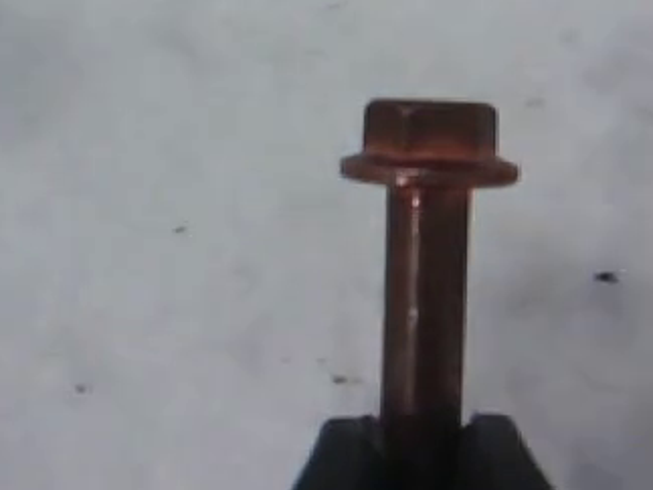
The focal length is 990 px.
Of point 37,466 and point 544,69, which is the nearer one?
point 544,69

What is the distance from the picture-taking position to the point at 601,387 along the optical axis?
161 mm

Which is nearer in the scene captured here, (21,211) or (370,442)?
(370,442)

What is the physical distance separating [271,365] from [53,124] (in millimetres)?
61

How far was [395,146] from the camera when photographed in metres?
0.100

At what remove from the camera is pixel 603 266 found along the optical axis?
16.1cm

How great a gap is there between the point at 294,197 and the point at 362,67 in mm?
26

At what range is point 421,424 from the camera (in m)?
0.102

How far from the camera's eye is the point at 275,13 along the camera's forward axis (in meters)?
0.177

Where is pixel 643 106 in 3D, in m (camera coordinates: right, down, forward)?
(0.053, -0.023, 0.159)

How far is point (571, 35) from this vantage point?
163 millimetres

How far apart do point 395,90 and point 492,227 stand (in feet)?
0.097

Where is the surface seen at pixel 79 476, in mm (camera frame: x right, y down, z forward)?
(-44, 42, 187)

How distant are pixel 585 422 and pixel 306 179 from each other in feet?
0.207

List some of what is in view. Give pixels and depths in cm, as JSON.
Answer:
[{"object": "tabletop", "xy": [57, 278], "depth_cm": 18.9}, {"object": "copper bolt", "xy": [423, 256], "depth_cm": 10.1}]

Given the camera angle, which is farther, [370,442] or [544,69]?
[544,69]

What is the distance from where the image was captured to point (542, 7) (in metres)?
0.164

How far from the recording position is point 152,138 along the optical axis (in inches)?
7.23
